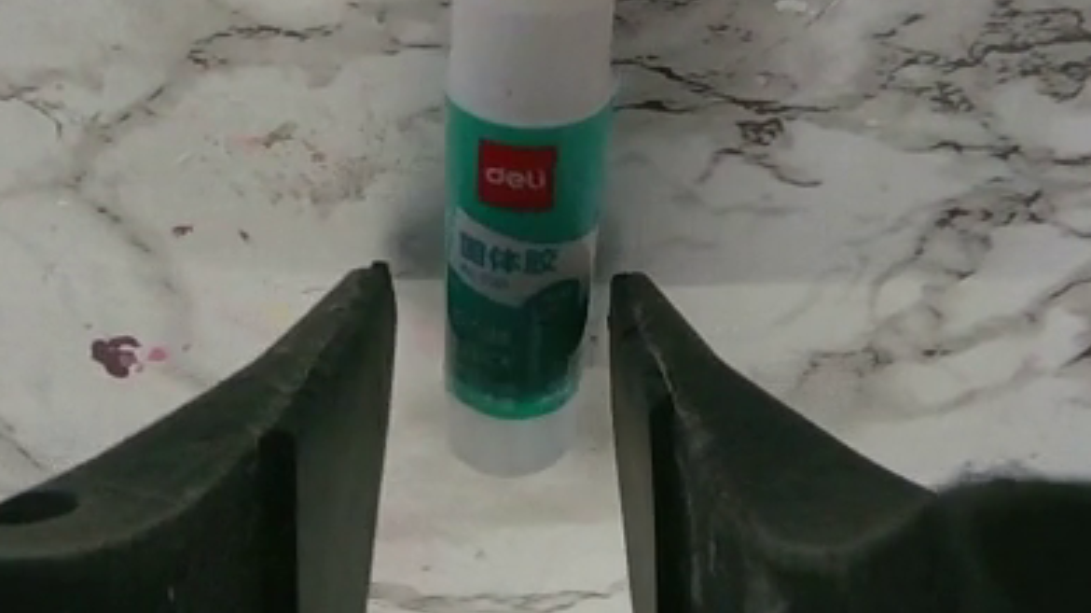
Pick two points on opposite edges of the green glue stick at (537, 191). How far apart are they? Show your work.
Real span ≈ 1.8 cm
Edge pixels: (448, 189), (599, 193)
Span in pixels = sqrt((599 - 448)^2 + (193 - 189)^2) = 151 px
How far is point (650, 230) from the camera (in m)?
0.152
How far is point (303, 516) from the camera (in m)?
0.089
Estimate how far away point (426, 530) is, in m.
0.195
